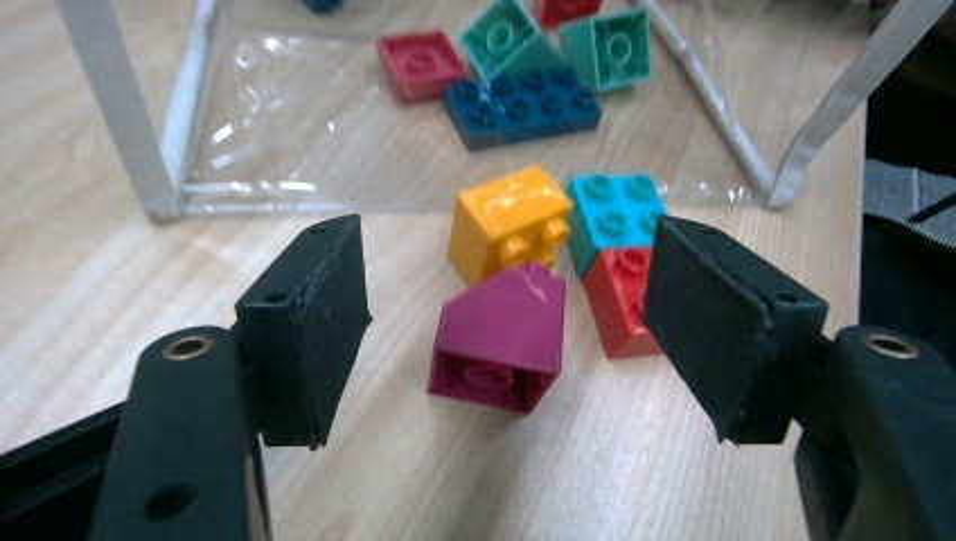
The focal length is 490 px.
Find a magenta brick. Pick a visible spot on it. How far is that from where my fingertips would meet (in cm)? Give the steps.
Where the fingertips would meet: at (499, 249), depth ≈ 10.8 cm
Magenta brick: at (420, 59), depth ≈ 21.9 cm
Ahead = object depth − fingertip depth = 21.9 − 10.8 = 11.1 cm
Right of the fingertips ≈ -3.0 cm
Down from the fingertips ≈ -9.0 cm
Distance = √(ahead² + right² + down²) = √(11.1² + (-3.0)² + (-9.0)²) = 14.6 cm
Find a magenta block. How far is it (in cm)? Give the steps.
Location: (497, 361)
Edges: (440, 320), (559, 344)
Apparent size = √((559 − 440)² + (344 − 320)²) = 121 px
Real size ≈ 3.1 cm
Distance from the camera = focal length × real size ÷ apparent size = 490 × 3.1 ÷ 121 = 12.6 cm
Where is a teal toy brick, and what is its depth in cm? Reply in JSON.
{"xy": [618, 206], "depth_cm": 17.2}
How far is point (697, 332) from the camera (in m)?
0.092
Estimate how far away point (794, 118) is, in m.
0.254
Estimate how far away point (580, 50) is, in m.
0.229
